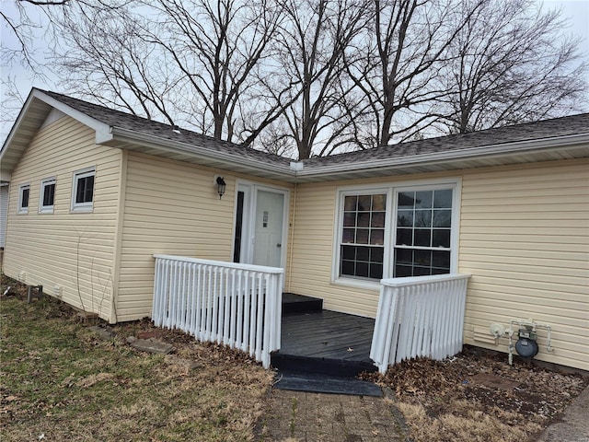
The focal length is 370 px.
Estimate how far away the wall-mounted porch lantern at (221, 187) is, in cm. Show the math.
Edges: (219, 176), (221, 198)
Real size ~ 38.1 cm
Size in the image = sqrt((221 - 219)**2 + (198 - 176)**2) = 22 px
Distance from the camera = focal length * real size / size in the image = 370 * 38.1 / 22 = 640.8 cm
